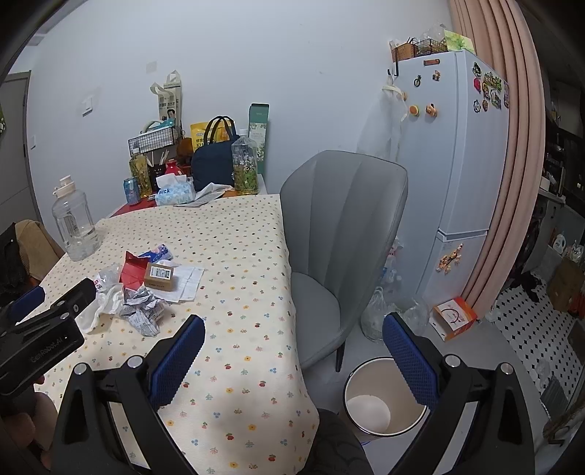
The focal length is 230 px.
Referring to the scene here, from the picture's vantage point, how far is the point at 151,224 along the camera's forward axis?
57.6 centimetres

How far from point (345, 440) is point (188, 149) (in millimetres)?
1226

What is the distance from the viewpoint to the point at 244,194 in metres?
0.762

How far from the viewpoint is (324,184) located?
74.2 cm

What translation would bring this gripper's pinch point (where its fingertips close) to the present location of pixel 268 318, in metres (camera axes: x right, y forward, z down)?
(-0.034, 0.172, 0.057)

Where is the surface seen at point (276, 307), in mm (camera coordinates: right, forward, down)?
(-24, 319, 82)

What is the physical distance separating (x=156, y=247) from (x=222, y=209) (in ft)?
0.856

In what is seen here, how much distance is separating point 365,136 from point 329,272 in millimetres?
819

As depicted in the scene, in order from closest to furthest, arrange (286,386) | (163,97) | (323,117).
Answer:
(286,386)
(163,97)
(323,117)

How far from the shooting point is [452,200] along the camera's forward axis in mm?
764

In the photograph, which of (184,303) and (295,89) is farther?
(295,89)

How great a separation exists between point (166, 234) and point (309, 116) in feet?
3.026

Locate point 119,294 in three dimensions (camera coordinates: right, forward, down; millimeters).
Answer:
(-287, 286, 72)

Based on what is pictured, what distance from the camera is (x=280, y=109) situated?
38.44 inches

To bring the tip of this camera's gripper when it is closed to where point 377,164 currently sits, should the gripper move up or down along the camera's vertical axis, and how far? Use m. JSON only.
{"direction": "up", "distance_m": 0.296}

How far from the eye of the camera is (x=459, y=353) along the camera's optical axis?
903mm

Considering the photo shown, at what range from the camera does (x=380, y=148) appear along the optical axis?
1.099m

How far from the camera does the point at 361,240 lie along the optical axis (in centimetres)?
61.4

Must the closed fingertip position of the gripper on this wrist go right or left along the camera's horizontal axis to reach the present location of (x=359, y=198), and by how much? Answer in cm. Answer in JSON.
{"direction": "right", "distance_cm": 20.0}

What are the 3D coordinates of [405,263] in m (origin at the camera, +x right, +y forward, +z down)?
(0.642, 1.161, 0.075)

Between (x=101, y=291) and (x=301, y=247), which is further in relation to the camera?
(x=301, y=247)

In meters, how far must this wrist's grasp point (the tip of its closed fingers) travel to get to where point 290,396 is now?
0.144

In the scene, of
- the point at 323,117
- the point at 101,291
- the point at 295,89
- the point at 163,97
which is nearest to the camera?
the point at 101,291

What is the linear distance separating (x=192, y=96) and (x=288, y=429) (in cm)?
128.1

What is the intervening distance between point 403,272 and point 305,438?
1.181m

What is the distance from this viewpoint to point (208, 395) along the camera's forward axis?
19.6 centimetres

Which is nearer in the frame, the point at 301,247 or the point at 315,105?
the point at 301,247
